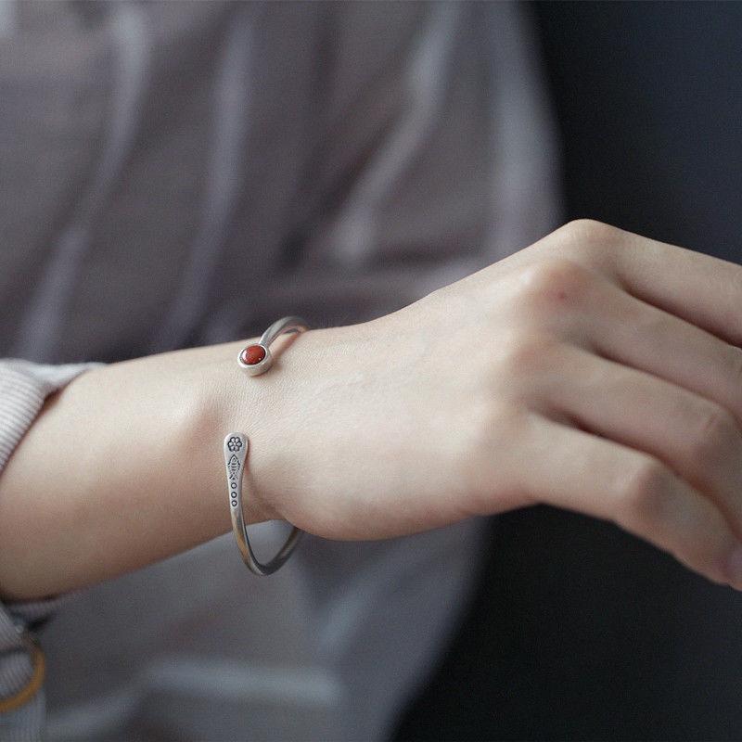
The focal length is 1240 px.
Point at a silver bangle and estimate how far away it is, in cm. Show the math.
Position in the image: (241, 443)
Endpoints: (249, 568), (271, 325)
Size in the image = √((271 - 249)² + (568 - 325)²) = 244 px
Actual size ≈ 5.8 cm
Depth = focal length × actual size / size in the image = 1240 × 5.8 / 244 = 29.5 cm
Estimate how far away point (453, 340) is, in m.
0.273
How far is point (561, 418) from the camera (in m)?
0.259
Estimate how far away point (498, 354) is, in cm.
26.3
